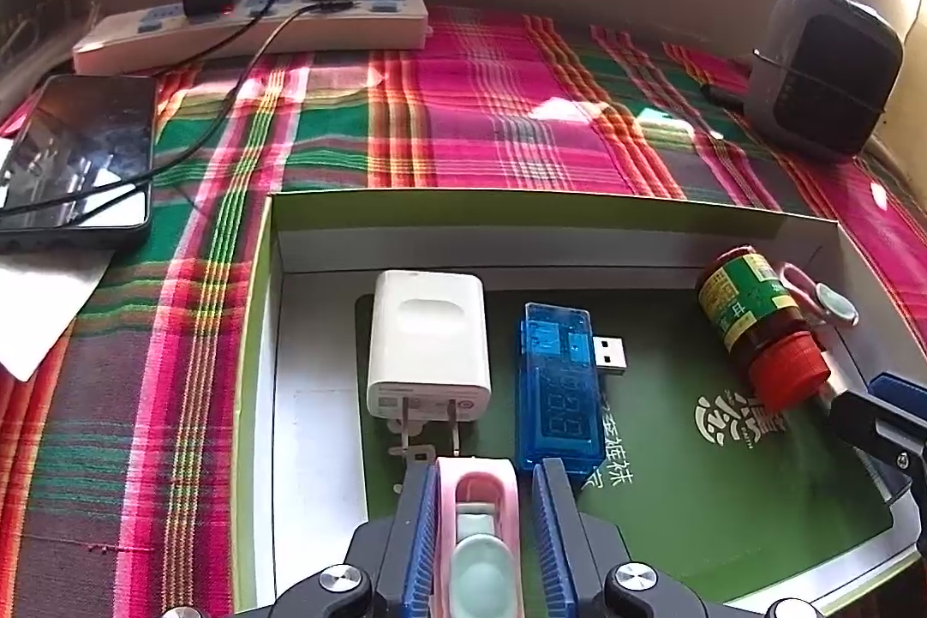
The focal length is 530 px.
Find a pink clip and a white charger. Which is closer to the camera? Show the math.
Pink clip: at (480, 564), depth ≈ 10.4 cm
White charger: at (427, 341), depth ≈ 14.1 cm
Comparison: 10.4 < 14.1
Answer: pink clip
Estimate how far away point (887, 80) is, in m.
0.270
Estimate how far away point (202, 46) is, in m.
0.270
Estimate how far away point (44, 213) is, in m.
0.144
